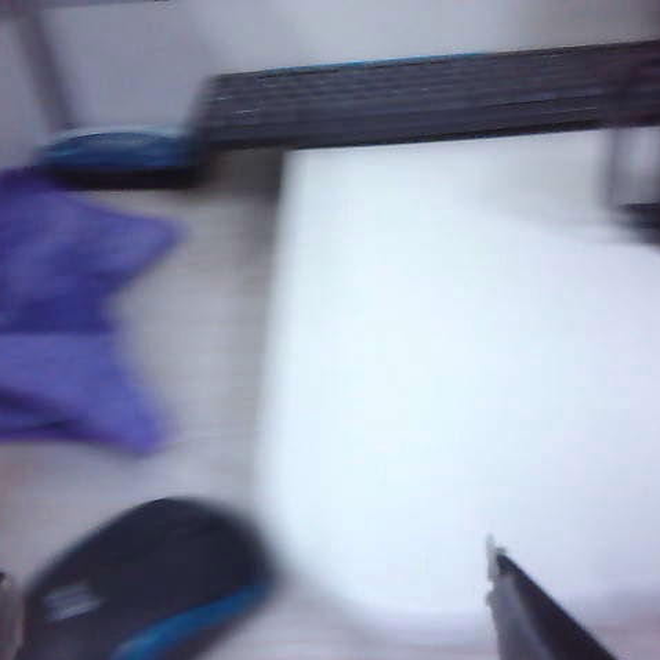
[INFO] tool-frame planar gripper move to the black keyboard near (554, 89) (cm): right: 16.9, then up: 1.8
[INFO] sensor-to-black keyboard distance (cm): 42.3
